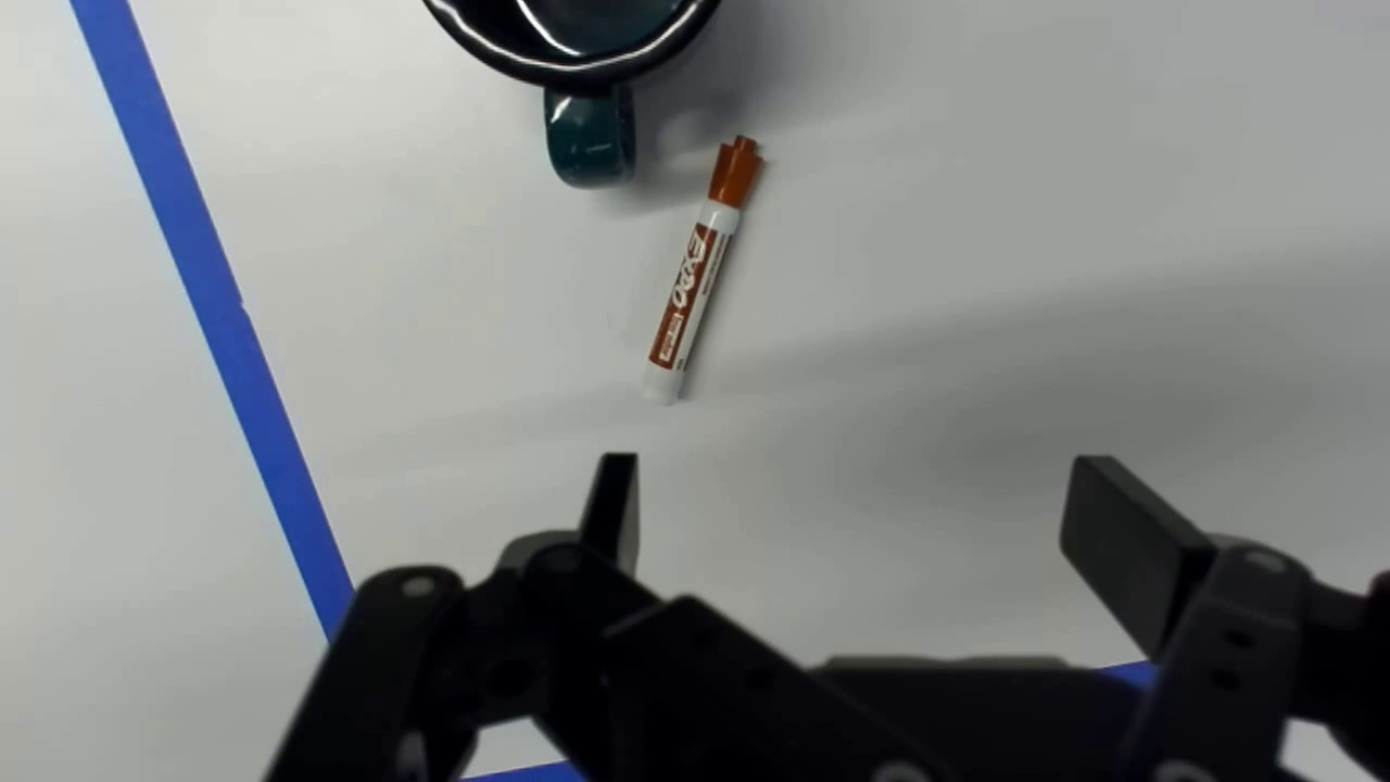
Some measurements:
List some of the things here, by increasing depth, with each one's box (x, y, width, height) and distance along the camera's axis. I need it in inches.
blue tape: [71, 0, 282, 636], 13.3 in
orange dry-erase marker: [642, 136, 120, 268], 13.3 in

